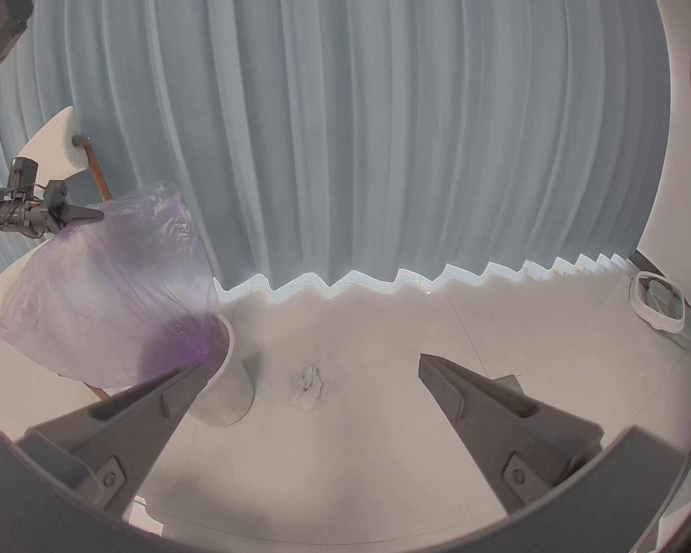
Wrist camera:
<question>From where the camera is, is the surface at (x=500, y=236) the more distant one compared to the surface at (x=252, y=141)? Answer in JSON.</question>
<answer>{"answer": true}</answer>
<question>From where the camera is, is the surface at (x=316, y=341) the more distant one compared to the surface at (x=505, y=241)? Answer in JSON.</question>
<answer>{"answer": false}</answer>
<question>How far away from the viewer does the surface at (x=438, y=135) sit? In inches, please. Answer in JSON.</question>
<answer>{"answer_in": 22.7}</answer>
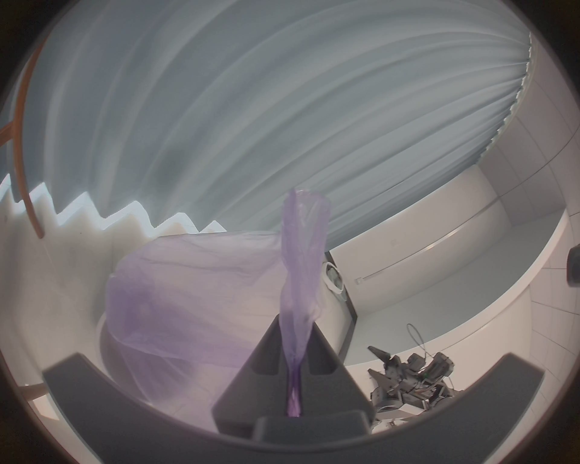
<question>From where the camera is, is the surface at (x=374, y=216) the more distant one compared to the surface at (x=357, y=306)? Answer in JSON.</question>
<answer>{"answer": false}</answer>
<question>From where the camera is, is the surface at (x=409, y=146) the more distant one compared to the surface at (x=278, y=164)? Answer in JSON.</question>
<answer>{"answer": true}</answer>
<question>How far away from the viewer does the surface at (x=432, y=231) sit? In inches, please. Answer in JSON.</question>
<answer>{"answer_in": 58.0}</answer>
